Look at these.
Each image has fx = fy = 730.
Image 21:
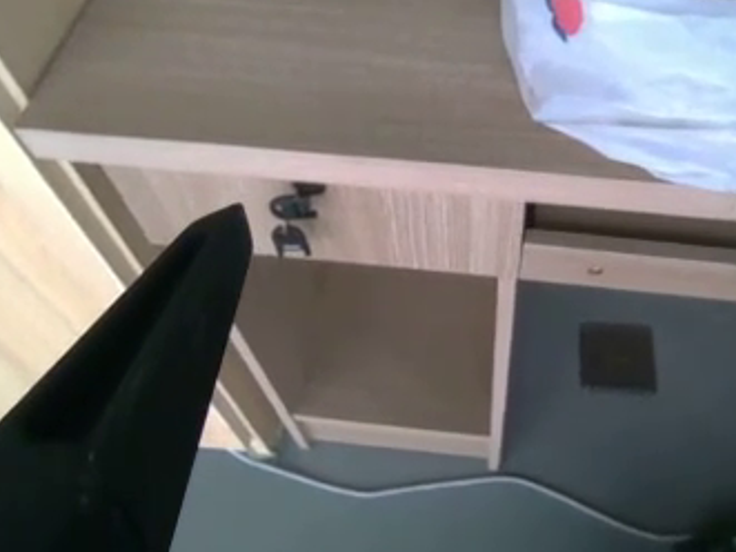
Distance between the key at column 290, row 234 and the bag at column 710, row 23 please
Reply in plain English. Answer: A string stretched from the key at column 290, row 234 to the bag at column 710, row 23 would measure 11.6 inches.
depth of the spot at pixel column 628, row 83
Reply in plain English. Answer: From the lens, the spot at pixel column 628, row 83 is about 14.5 inches away.
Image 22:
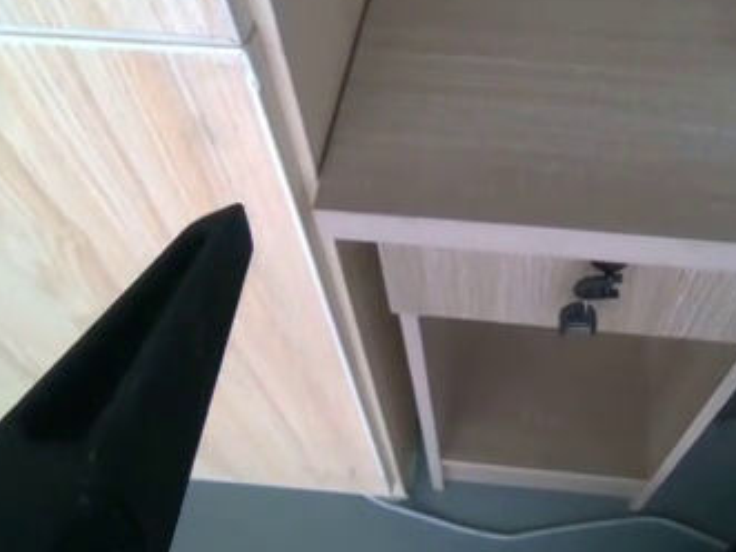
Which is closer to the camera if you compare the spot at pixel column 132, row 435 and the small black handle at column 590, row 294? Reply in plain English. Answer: Between the spot at pixel column 132, row 435 and the small black handle at column 590, row 294, the lens is nearest to the spot at pixel column 132, row 435.
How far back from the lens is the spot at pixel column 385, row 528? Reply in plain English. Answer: By my estimate, the spot at pixel column 385, row 528 is 40.0 inches from the camera.
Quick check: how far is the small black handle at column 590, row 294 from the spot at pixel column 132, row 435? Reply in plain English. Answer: The estimated distance from the spot at pixel column 132, row 435 to the small black handle at column 590, row 294 is 14.9 inches.
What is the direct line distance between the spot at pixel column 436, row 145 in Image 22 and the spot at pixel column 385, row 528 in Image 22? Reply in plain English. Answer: From the spot at pixel column 436, row 145 in Image 22 to the spot at pixel column 385, row 528 in Image 22 it is 28.4 inches.
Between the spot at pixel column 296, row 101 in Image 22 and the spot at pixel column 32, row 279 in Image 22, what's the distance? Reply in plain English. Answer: The Euclidean distance from the spot at pixel column 296, row 101 in Image 22 to the spot at pixel column 32, row 279 in Image 22 measures 11.4 inches.
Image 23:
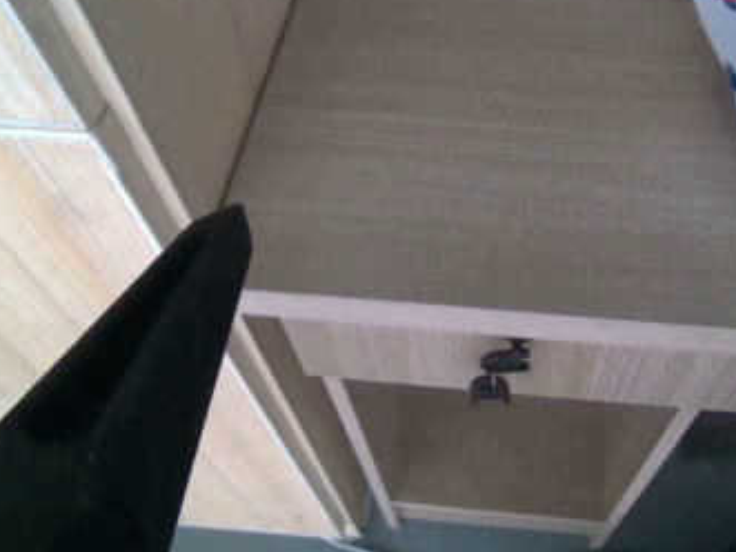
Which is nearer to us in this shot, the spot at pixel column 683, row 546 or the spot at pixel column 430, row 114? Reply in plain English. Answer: Between the spot at pixel column 430, row 114 and the spot at pixel column 683, row 546, the nearer to the camera turns out to be the spot at pixel column 430, row 114.
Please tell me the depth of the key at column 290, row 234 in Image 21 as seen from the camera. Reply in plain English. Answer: The distance from the camera to the key at column 290, row 234 in Image 21 comes out to 20.0 inches.
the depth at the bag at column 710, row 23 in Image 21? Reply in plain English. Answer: The bag at column 710, row 23 in Image 21 has a depth from the camera of 13.4 inches.
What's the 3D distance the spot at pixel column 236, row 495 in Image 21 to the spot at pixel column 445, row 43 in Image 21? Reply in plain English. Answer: The straight-line distance between the spot at pixel column 236, row 495 in Image 21 and the spot at pixel column 445, row 43 in Image 21 is 30.8 inches.
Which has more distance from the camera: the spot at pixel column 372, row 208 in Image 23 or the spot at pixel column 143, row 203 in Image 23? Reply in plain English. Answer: Between the spot at pixel column 372, row 208 in Image 23 and the spot at pixel column 143, row 203 in Image 23, the one that lies farther from the camera is the spot at pixel column 372, row 208 in Image 23.
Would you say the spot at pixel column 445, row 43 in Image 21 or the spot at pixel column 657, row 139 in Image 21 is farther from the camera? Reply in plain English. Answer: Of the spot at pixel column 445, row 43 in Image 21 and the spot at pixel column 657, row 139 in Image 21, the one sitting further away is the spot at pixel column 445, row 43 in Image 21.
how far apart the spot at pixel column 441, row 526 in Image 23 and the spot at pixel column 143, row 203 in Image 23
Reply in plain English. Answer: Going straight from the spot at pixel column 441, row 526 in Image 23 to the spot at pixel column 143, row 203 in Image 23 covers 30.7 inches.
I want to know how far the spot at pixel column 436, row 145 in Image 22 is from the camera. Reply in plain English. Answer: The spot at pixel column 436, row 145 in Image 22 lies at roughly 17.0 inches from the camera.
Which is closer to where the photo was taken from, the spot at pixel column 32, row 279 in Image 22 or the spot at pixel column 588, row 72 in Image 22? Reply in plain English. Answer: Of the spot at pixel column 588, row 72 in Image 22 and the spot at pixel column 32, row 279 in Image 22, the one nearer the lens is the spot at pixel column 588, row 72 in Image 22.
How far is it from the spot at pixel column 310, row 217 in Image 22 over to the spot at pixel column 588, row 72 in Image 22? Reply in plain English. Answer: The vector from the spot at pixel column 310, row 217 in Image 22 to the spot at pixel column 588, row 72 in Image 22 has a length of 7.8 inches.
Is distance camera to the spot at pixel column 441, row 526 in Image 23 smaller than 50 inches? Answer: Yes.
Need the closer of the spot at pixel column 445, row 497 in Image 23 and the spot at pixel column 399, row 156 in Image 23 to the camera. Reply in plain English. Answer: Comparing the spot at pixel column 445, row 497 in Image 23 with the spot at pixel column 399, row 156 in Image 23, the nearer to the camera is the spot at pixel column 399, row 156 in Image 23.
